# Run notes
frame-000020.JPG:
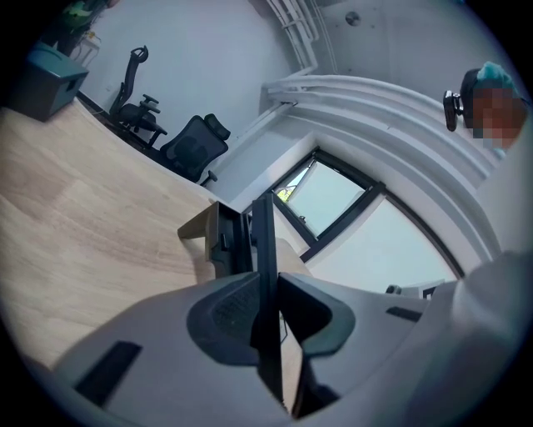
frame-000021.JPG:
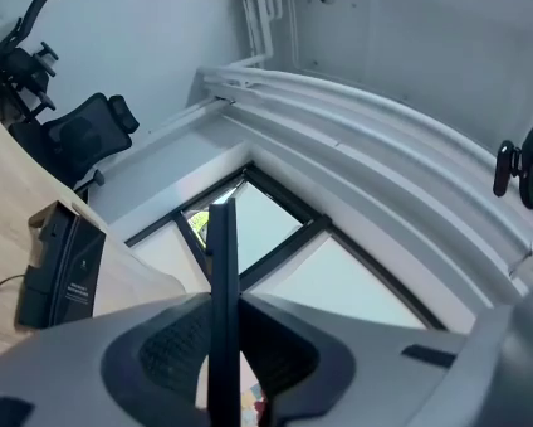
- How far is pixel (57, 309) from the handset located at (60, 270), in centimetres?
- Roughly 5.4 cm in a straight line.
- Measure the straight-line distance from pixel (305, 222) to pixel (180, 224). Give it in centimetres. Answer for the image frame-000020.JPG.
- Close to 141.7 cm.
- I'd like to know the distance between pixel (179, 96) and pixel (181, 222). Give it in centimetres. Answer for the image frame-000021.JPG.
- Approximately 148.8 cm.
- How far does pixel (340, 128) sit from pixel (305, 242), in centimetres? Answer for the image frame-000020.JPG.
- The distance is about 125.2 cm.
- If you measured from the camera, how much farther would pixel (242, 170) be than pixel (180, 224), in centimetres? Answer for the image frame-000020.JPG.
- by 133.7 cm
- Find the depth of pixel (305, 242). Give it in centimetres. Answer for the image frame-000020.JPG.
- Looks like 111.1 cm.
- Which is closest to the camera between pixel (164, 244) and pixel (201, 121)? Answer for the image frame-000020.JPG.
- Pixel (164, 244) sits closer.
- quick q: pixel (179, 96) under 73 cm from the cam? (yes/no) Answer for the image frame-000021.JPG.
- No.
